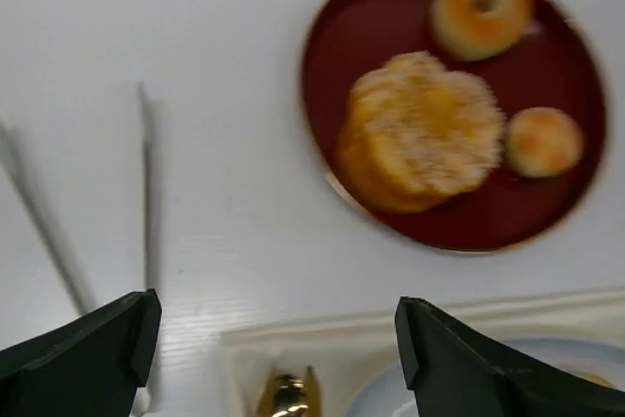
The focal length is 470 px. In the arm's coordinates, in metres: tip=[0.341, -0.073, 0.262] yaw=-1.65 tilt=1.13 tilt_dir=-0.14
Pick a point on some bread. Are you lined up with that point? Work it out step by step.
Bread: pixel (480, 13)
Where the gripper would land, going straight down: (251, 346)
Offset right in the image ≈ 0.200 m
Offset up in the image ≈ 0.301 m
Image right, in the arm's axes = (cos(yaw), sin(yaw)) = (cos(-1.65), sin(-1.65)) = (-0.079, -0.997)
Image up, in the arm's axes = (-sin(yaw), cos(yaw)) = (0.997, -0.079)
Move = offset right · image right + offset up · image up = 0.200 · (-0.079, -0.997) + 0.301 · (0.997, -0.079) = (0.284, -0.223) m
Goal = tip + move = (0.341, -0.073) + (0.284, -0.223) = (0.625, -0.296) m
Distance to move = √(0.284² + (-0.223)²) = 0.361 m
Lined up (within 0.02 m)? 0.361 ≥ 0.02, so no
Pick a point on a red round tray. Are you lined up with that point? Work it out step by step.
Red round tray: pixel (372, 20)
Where the gripper would land, going straight down: (251, 346)
Offset right in the image ≈ 0.108 m
Offset up in the image ≈ 0.315 m
Image right, in the arm's axes = (cos(yaw), sin(yaw)) = (cos(-1.65), sin(-1.65)) = (-0.079, -0.997)
Image up, in the arm's axes = (-sin(yaw), cos(yaw)) = (0.997, -0.079)
Move = offset right · image right + offset up · image up = 0.108 · (-0.079, -0.997) + 0.315 · (0.997, -0.079) = (0.306, -0.133) m
Goal = tip + move = (0.341, -0.073) + (0.306, -0.133) = (0.647, -0.206) m
Distance to move = √(0.306² + (-0.133)²) = 0.334 m
Lined up (within 0.02 m)? 0.334 ≥ 0.02, so no
